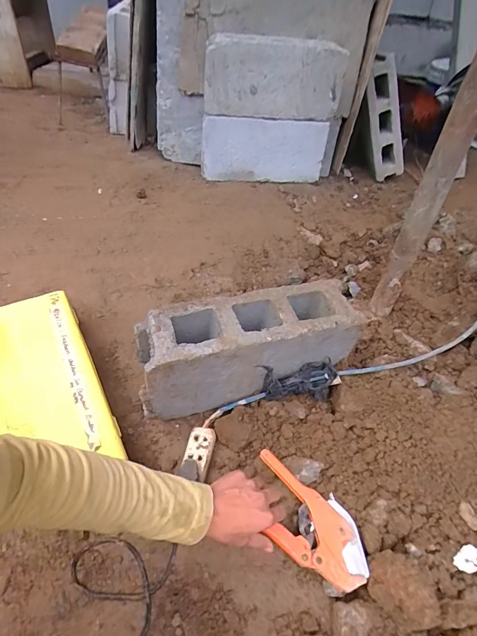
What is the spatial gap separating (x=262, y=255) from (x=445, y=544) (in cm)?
74.4

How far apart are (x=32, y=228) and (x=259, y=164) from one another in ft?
2.350

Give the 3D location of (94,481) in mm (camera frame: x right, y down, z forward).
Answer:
(-145, 164, 386)

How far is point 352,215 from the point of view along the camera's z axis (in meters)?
1.229

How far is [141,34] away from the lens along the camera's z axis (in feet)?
3.855

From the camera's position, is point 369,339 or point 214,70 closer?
point 369,339

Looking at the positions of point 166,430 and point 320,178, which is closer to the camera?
point 166,430

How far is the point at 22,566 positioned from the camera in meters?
0.561

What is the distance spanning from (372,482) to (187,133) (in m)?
1.207

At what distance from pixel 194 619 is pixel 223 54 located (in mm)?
1246

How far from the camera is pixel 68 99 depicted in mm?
1695

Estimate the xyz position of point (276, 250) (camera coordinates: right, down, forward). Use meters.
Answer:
(0.108, -0.191, 1.069)

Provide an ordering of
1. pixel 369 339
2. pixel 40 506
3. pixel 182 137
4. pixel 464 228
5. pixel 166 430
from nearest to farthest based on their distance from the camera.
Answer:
pixel 40 506, pixel 166 430, pixel 369 339, pixel 464 228, pixel 182 137

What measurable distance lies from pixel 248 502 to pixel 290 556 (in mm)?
118

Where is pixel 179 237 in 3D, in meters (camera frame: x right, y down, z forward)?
(-0.163, -0.220, 1.039)

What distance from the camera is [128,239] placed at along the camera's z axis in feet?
3.329

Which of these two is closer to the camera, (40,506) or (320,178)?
(40,506)

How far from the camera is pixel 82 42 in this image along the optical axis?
1497 millimetres

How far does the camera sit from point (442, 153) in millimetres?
598

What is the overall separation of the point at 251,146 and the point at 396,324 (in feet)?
2.451

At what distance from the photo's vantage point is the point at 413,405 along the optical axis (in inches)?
26.14

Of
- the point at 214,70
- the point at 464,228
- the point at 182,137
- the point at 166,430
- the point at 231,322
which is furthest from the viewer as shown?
the point at 182,137

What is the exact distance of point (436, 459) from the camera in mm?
611
